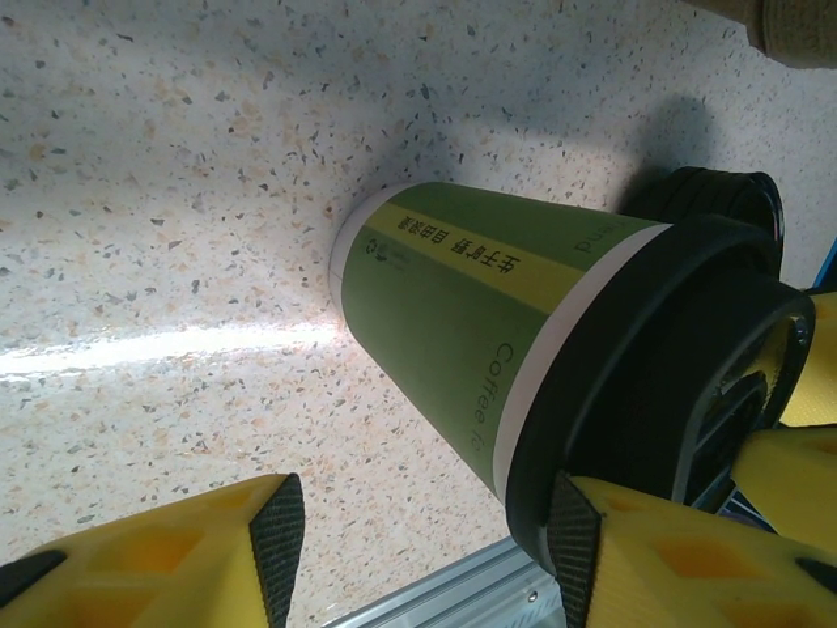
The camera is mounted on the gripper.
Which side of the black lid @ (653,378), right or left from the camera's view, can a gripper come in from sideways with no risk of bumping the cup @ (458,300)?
right
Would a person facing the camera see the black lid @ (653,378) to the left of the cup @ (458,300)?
yes
